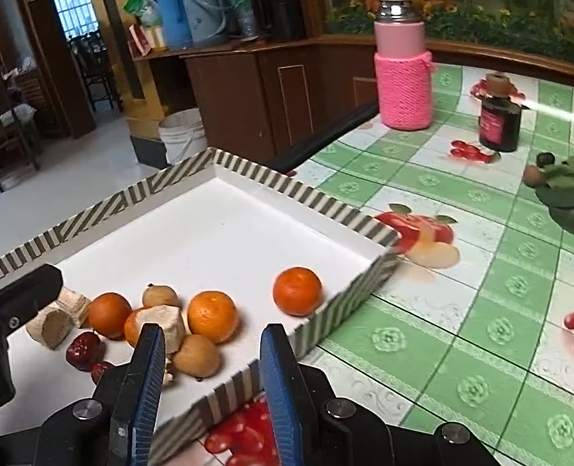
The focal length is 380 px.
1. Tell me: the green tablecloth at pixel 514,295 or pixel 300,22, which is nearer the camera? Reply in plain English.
The green tablecloth at pixel 514,295.
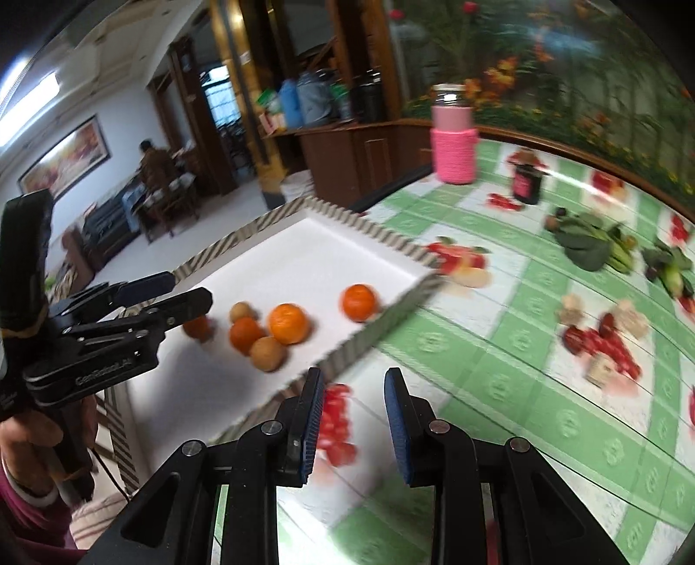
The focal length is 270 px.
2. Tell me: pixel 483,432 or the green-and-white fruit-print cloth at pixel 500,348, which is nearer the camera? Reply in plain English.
Pixel 483,432.
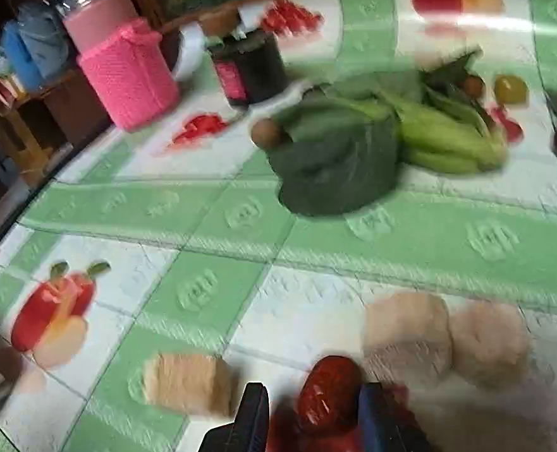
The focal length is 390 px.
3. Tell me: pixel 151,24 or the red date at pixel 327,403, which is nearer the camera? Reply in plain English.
The red date at pixel 327,403.
